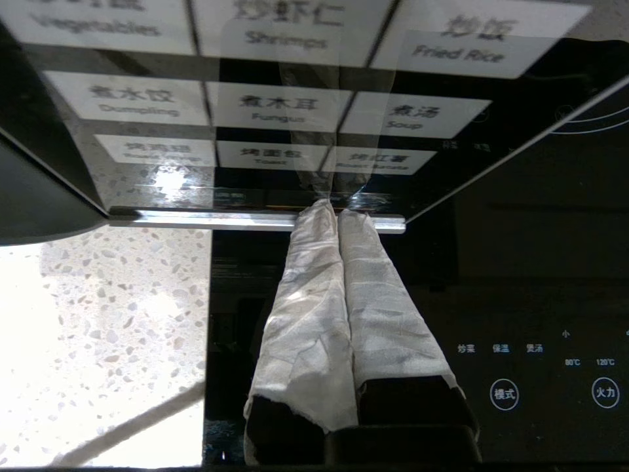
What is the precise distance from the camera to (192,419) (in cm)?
16.2

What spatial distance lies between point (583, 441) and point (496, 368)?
0.154ft

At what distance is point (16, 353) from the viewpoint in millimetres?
155

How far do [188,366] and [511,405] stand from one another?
134mm

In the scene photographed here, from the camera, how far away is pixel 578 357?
191mm

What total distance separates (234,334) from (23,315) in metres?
0.08

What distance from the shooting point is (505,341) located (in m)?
0.19

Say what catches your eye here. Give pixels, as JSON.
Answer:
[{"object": "button panel", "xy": [267, 105]}]

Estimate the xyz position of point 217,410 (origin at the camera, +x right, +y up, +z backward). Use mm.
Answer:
(-38, -67, -163)

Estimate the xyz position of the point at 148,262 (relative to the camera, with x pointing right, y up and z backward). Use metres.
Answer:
(-0.067, -0.010, -0.170)

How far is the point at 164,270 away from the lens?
0.17 m

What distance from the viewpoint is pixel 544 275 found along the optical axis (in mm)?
196

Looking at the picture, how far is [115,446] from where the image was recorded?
0.510 ft

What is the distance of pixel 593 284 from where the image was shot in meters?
0.20

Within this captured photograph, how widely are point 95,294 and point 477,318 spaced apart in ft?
0.52
